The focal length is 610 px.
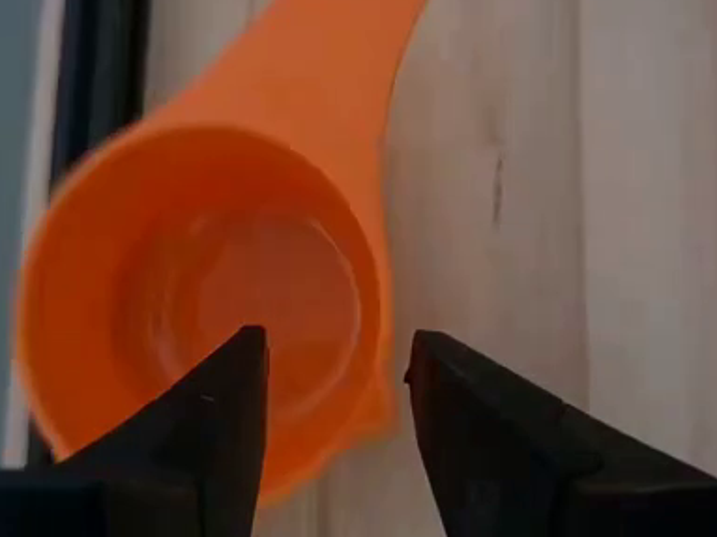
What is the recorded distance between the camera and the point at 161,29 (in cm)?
18.4

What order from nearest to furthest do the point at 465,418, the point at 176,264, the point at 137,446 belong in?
the point at 137,446 → the point at 465,418 → the point at 176,264

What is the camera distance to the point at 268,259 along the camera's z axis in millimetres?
163

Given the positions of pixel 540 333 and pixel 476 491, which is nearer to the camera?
pixel 476 491

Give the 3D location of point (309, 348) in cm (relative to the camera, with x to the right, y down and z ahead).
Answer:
(-1.3, 2.1, 16.0)

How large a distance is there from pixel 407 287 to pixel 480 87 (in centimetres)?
5.9

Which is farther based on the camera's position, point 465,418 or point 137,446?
point 465,418

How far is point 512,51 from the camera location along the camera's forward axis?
0.559 ft

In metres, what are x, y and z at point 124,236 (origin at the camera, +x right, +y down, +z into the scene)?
(-0.057, -0.008, 0.142)

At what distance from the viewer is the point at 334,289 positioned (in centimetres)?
16.1

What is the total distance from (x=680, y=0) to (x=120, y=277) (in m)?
0.163

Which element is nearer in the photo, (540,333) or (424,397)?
(424,397)

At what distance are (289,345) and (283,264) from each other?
0.071 feet

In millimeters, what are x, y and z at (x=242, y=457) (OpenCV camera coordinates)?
(-15, 24, 77)

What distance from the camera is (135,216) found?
14.1 centimetres

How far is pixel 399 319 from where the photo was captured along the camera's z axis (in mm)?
168

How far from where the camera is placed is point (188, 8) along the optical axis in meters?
0.184

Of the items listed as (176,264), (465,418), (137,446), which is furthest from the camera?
(176,264)

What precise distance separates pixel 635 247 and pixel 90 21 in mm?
171

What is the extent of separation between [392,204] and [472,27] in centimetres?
5.5

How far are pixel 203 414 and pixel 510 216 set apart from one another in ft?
0.386

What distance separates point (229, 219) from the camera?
0.161m

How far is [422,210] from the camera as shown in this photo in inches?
6.68
